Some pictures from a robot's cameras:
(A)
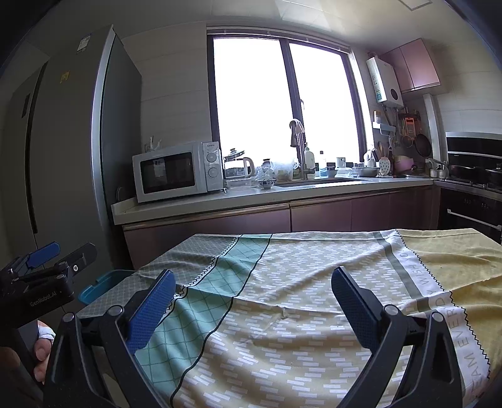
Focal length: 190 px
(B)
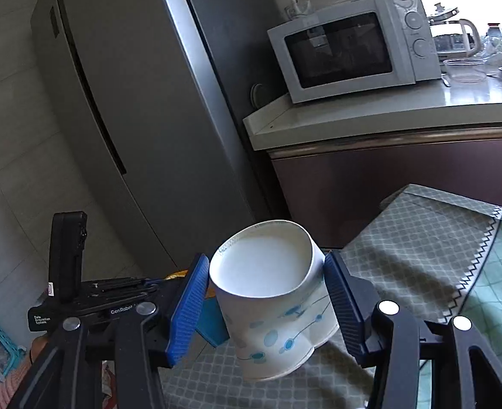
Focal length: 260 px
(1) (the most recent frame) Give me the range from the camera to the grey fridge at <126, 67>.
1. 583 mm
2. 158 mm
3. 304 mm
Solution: 1. 583 mm
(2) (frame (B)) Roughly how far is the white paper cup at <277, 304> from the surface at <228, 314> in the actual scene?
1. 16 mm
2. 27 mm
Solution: 2. 27 mm
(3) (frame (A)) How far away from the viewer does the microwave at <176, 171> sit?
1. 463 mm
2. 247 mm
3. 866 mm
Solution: 3. 866 mm
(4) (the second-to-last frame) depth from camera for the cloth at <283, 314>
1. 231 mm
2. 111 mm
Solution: 1. 231 mm
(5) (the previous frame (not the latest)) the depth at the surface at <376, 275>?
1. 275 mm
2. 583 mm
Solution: 1. 275 mm
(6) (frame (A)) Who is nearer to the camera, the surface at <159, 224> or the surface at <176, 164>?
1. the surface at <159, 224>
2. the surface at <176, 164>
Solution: 1. the surface at <159, 224>
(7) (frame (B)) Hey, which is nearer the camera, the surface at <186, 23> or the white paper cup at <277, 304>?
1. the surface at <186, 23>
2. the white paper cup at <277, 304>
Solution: 2. the white paper cup at <277, 304>
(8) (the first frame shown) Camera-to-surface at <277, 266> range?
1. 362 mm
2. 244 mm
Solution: 1. 362 mm
